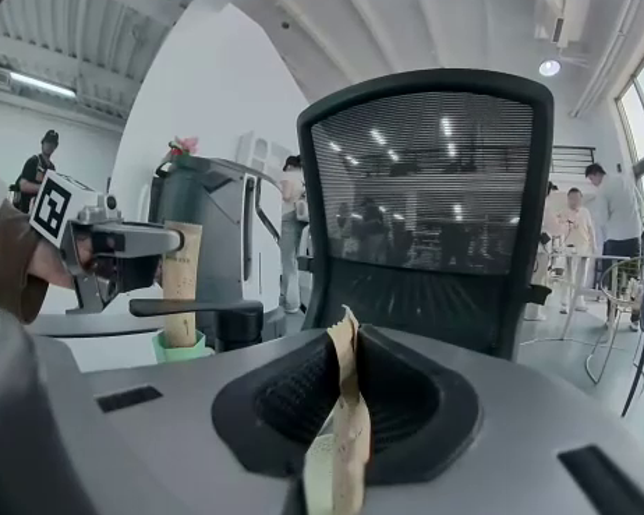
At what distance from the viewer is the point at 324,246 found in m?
0.513

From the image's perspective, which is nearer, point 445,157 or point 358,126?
point 445,157

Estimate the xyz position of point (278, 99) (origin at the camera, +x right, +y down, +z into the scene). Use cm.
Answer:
(-69.9, -222.8, 252.9)

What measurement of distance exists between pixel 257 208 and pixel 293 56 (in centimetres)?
640.3

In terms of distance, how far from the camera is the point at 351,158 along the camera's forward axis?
372 mm

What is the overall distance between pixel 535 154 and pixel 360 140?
30.4 centimetres

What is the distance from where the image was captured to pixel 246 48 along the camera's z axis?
1.757 metres

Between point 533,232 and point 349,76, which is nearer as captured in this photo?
point 533,232

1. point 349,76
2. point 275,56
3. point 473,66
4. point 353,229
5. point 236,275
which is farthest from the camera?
point 349,76

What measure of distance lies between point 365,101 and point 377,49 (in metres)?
6.695

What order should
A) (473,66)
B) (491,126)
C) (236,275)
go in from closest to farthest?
1. (491,126)
2. (236,275)
3. (473,66)

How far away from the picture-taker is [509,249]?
29.7 centimetres

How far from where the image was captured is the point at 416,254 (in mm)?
391

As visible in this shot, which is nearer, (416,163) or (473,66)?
(416,163)

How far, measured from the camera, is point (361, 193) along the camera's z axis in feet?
1.310

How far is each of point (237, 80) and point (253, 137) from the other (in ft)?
2.249

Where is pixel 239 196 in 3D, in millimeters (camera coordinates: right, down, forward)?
(-440, -309, 1052)

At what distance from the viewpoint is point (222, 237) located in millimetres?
1022

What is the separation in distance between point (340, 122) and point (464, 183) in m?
0.252

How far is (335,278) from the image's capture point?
52.3 centimetres

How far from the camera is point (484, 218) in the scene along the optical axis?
302 millimetres

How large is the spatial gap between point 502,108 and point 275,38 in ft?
22.458

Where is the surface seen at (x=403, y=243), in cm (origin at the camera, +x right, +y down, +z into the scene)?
(16.0, -2.5, 39.6)
